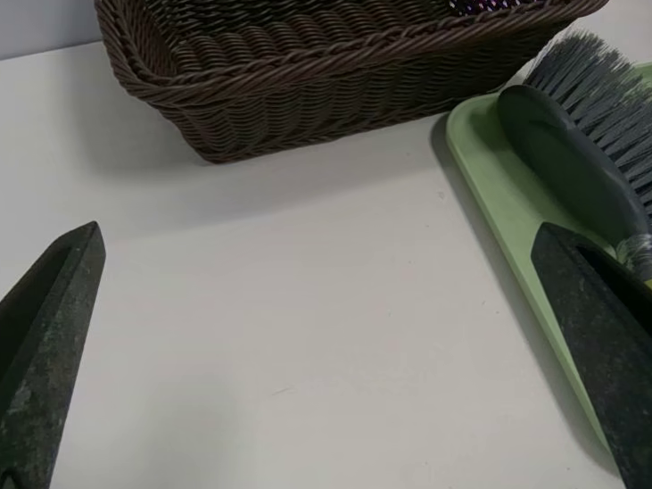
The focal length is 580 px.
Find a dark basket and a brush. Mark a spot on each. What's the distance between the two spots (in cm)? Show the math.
Dark basket: pixel (305, 73), depth: about 30.3 cm
Brush: pixel (618, 153), depth: about 32.6 cm
Offset in the image plane: about 18.4 cm
Depth offset = 32.6 - 30.3 = 2.3 cm
Straight-line distance = sqrt(offset in the image plane^2 + depth offset^2) = sqrt(18.4^2 + 2.3^2) = 18.5 cm
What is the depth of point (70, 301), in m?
0.10
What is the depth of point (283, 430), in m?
0.30
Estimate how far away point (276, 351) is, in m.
0.33
